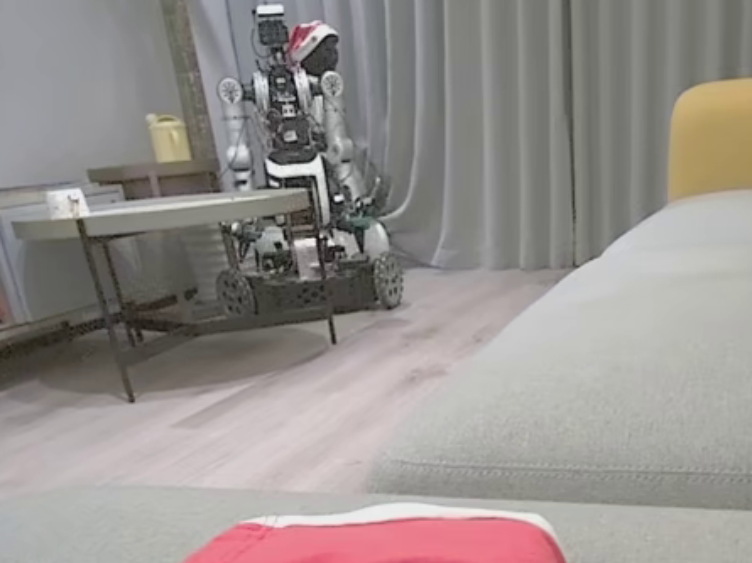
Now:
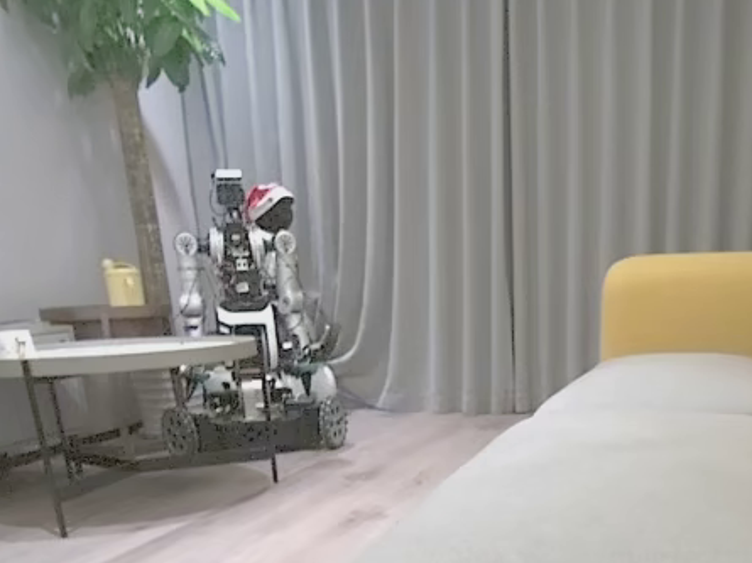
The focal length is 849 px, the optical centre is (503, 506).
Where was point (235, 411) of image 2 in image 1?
[290, 272]
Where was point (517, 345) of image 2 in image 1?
[577, 195]
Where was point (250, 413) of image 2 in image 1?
[305, 273]
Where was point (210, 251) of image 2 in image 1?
[255, 97]
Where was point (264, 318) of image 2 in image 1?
[313, 169]
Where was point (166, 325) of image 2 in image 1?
[215, 181]
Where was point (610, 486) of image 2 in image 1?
[686, 315]
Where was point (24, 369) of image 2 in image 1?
[79, 228]
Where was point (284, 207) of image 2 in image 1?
[329, 46]
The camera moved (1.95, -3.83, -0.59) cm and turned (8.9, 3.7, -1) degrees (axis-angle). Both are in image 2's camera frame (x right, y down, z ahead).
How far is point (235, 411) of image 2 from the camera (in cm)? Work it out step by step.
In image 1: (290, 272)
Lens distortion: small
With the camera's turn undone = (290, 272) rotated by (-8.9, -3.7, 1) degrees = (241, 402)
Disparity in y = 402 - 411 = -9 px, too small to triangulate
Depth by eye ≈ 318.5 cm
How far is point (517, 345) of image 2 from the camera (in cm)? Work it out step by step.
In image 1: (577, 195)
Lens distortion: small
With the camera's turn undone = (577, 195) rotated by (-8.9, -3.7, 1) degrees = (524, 339)
Disparity in x = 524 - 517 = 7 px, too small to triangulate
Depth by eye ≈ 403.1 cm
